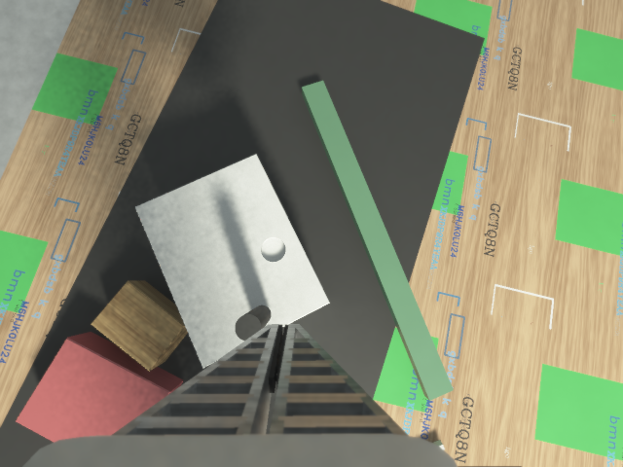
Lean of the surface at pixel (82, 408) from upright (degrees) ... 90°
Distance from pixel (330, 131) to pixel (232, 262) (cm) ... 15 cm
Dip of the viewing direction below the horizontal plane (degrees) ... 80°
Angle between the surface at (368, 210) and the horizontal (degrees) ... 0°
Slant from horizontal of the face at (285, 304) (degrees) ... 0°
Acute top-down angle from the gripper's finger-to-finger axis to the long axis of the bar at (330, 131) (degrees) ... 69°
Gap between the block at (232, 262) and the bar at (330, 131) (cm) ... 5 cm
